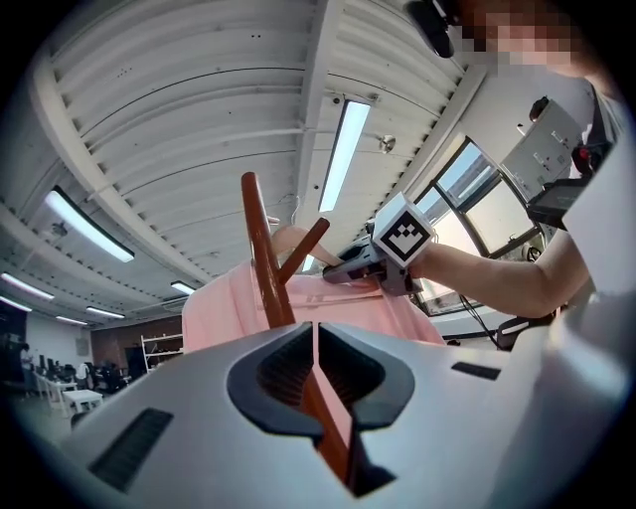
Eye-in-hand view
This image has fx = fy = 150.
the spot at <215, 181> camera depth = 123.5 centimetres
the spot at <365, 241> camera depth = 27.2 centimetres
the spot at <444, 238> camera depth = 228.0 centimetres
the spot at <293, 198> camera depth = 186.9 centimetres
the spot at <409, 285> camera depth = 23.3 centimetres
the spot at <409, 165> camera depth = 205.6 centimetres
